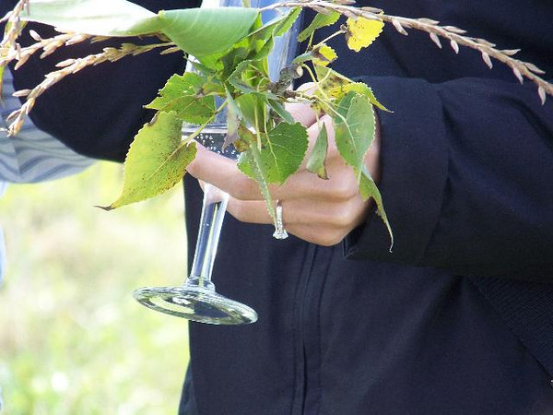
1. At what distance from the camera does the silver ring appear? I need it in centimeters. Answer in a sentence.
The distance between the lens and the silver ring is 79.4 cm.
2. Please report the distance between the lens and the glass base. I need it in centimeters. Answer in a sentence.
From the viewpoint of this photo, the glass base is 82.6 cm away.
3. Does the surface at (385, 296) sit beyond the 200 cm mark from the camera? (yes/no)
No
